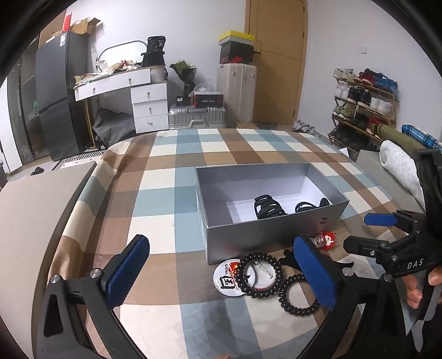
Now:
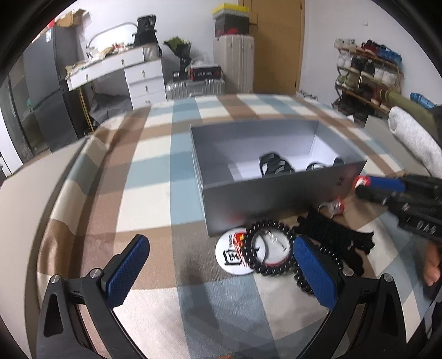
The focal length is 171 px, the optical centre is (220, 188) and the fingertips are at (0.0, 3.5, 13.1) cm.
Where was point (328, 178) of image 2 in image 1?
[313, 218]
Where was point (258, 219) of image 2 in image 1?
[250, 252]
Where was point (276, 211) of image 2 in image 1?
[266, 246]
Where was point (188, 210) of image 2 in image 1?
[191, 241]
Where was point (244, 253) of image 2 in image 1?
[238, 279]
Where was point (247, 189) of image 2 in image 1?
[242, 229]
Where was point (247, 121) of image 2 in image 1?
[246, 165]
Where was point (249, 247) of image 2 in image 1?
[241, 274]
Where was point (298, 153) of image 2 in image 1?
[289, 192]
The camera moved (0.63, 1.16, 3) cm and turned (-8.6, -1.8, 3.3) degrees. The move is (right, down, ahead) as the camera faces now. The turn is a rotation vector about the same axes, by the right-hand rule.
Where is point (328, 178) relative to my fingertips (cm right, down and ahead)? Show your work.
Same point in image 1: (313, 218)
Lens distortion: too large to triangulate
Depth: about 13.6 cm
Right of the camera: about 10.0 cm
Down from the camera: about -1.0 cm
From the fingertips = (right, down, depth) - fingertips = (10.0, -1.0, 13.6) - (0.0, 3.5, 13.1) = (10.0, -4.5, 0.5) cm
Between the fingers? no
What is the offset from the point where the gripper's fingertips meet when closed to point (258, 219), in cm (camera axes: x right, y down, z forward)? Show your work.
Same point in image 1: (250, 252)
Lens distortion: small
Without the rotation = (250, 252) rotated by (8.6, 1.8, -3.3) degrees = (257, 223)
Disparity in y = 223 - 219 = 4 px, too small to triangulate
Depth: about 15.1 cm
Right of the camera = (x - centre x) * depth / focal length = (258 - 220) * 15.1 / 171 = 3.4 cm
Down from the camera = (y - centre y) * depth / focal length = (219 - 188) * 15.1 / 171 = 2.7 cm
From the fingertips = (right, down, depth) - fingertips = (3.4, 2.7, 15.1) - (0.0, 3.5, 13.1) = (3.4, -0.8, 2.0) cm
Between the fingers? no
